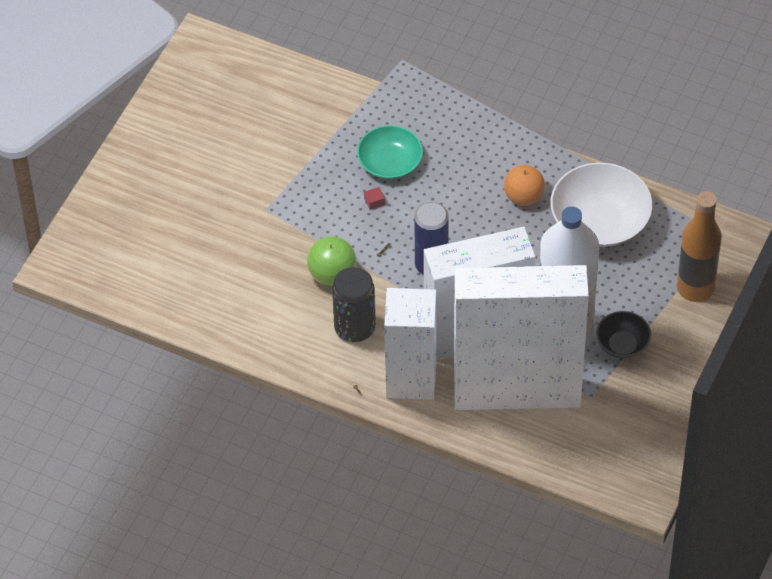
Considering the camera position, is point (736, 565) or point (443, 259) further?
point (736, 565)

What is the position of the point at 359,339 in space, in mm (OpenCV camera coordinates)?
(-42, 78, 4757)

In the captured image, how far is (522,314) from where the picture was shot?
4483 millimetres

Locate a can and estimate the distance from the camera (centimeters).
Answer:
(429, 230), 473.0 centimeters

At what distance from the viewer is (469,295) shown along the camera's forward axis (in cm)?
444.9

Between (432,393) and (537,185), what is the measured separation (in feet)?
1.339

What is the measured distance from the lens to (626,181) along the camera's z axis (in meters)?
4.900

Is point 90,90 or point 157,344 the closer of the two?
point 157,344

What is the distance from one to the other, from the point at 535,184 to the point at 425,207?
219 millimetres

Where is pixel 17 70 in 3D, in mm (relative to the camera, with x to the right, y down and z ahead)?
(-686, -408, 5710)

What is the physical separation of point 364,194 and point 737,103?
152.8cm

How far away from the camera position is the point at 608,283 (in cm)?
482.5

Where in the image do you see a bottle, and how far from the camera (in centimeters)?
(700, 252), 469.3 centimeters

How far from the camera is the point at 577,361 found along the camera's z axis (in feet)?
15.054

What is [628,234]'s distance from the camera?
4.857m

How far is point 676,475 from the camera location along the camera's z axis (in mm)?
4624

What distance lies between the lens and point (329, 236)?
4812 mm

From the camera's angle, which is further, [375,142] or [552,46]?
[552,46]

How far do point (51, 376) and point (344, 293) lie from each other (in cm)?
134.0
